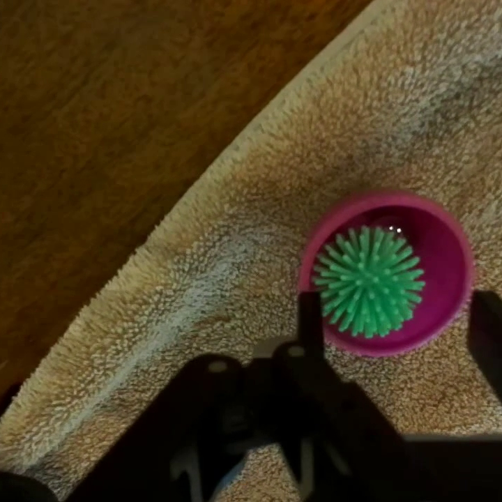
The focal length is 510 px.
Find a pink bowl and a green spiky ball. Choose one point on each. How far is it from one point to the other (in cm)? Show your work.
Pink bowl: at (385, 210), depth ≈ 17.2 cm
Green spiky ball: at (367, 272), depth ≈ 17.0 cm
Difference across the image ≈ 2.2 cm
Depth difference = 17.2 - 17.0 = 0.2 cm
Distance = √(difference across the image² + depth difference²) = √(2.2² + 0.2²) = 2.2 cm
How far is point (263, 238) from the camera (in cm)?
19.4
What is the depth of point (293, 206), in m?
0.188
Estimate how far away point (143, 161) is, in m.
0.186
